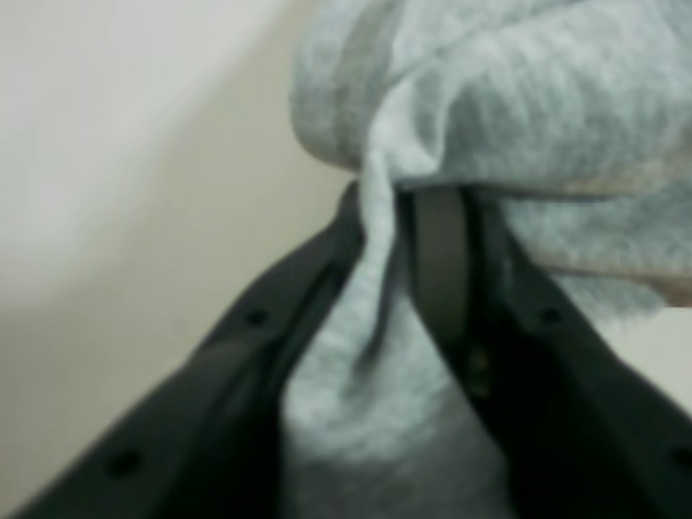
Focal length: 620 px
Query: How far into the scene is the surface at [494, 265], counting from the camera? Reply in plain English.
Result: Looks like 9.7cm.
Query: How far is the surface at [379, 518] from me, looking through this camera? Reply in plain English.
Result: Estimated at 7.5cm.
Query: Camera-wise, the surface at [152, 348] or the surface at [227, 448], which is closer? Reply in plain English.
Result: the surface at [227, 448]
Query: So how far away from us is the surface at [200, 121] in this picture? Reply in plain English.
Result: The camera is 23.3cm from the surface at [200, 121].
